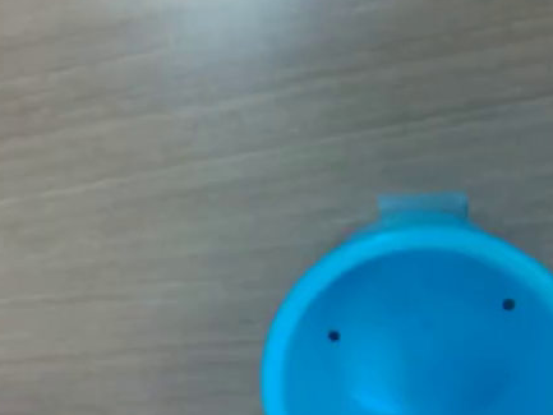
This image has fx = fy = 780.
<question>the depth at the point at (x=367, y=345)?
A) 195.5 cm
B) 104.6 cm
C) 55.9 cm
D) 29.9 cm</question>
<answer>D</answer>
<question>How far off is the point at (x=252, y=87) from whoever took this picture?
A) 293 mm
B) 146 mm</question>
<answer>A</answer>
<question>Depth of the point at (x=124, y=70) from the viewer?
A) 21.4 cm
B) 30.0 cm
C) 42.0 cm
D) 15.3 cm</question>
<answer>B</answer>
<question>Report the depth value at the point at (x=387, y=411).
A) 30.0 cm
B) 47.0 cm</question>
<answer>A</answer>
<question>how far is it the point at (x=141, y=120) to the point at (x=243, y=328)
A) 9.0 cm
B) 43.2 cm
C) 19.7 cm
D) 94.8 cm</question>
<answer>A</answer>
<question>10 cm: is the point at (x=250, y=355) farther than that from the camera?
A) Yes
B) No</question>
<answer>A</answer>
